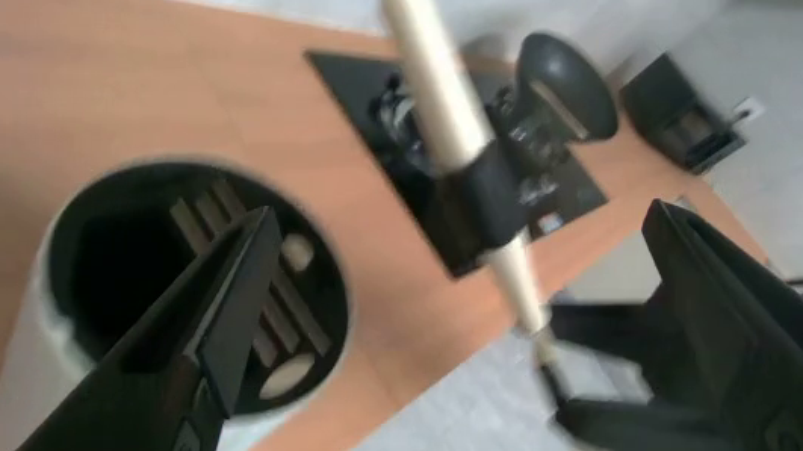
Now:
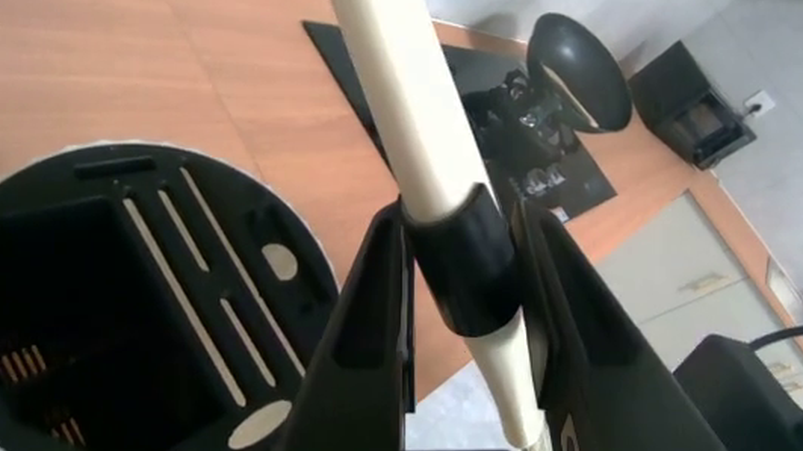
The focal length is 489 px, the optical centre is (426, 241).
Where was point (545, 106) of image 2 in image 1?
[534, 120]
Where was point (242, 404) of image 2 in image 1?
[272, 358]
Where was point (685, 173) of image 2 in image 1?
[678, 179]
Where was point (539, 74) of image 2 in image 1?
[527, 91]
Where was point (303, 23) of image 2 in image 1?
[307, 52]
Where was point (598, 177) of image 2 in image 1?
[589, 185]
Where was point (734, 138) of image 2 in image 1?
[725, 143]
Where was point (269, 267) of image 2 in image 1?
[286, 260]
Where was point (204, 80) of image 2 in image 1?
[220, 108]
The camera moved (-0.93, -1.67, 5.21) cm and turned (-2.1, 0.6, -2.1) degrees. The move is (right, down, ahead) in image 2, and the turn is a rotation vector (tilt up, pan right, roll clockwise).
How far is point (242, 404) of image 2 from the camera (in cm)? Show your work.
Same point in image 1: (272, 358)
Lens distortion: small
Without the rotation = (272, 358) rotated by (2.1, -0.6, 2.1) degrees = (264, 334)
Disparity in y = 334 - 404 = -70 px
Pixels from centre = 334 - 241 = 93 px
Depth = (focal length × move down - pixels from centre × move ahead) / disparity = (489 × (-1.67) - 93 × 5.21) / (-70) = (-816.63 - 484.53) / (-70) = -1301.16 / (-70) = 18.6 cm
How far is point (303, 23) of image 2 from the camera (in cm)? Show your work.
Same point in image 1: (307, 52)
Lens distortion: small
Without the rotation = (307, 52) rotated by (2.1, -0.6, 2.1) degrees = (307, 26)
Disparity in x = 307 - 303 = 4 px, too small to triangulate
Estimated depth ≈ 69.6 cm
